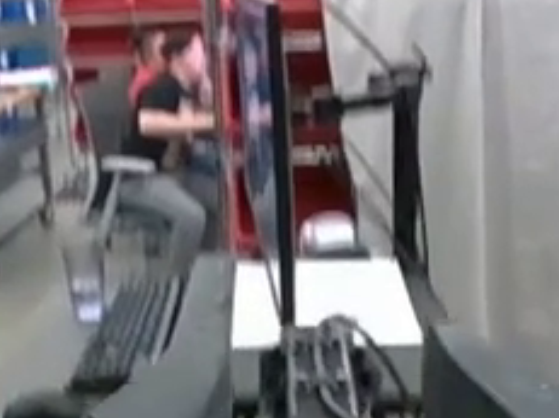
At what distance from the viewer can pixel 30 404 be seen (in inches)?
45.85

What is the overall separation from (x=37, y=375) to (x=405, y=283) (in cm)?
68.2

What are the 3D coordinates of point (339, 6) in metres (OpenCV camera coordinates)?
(0.168, -0.571, 2.206)

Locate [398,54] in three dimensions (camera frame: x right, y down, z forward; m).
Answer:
(0.333, -0.437, 2.224)

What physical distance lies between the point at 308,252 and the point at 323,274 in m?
0.10

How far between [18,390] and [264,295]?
1.474 ft

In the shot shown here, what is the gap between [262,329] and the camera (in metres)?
1.26

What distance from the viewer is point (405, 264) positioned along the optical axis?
1.55 metres

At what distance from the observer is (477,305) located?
7.807 ft

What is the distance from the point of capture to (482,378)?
0.08 metres

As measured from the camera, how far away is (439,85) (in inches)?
89.16

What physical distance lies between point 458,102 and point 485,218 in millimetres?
363

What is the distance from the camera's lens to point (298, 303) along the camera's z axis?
136.9 centimetres

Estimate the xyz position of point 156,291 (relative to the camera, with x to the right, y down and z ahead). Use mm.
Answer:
(-259, 173, 1612)

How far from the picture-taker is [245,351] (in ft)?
3.93

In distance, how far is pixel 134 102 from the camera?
4.04m
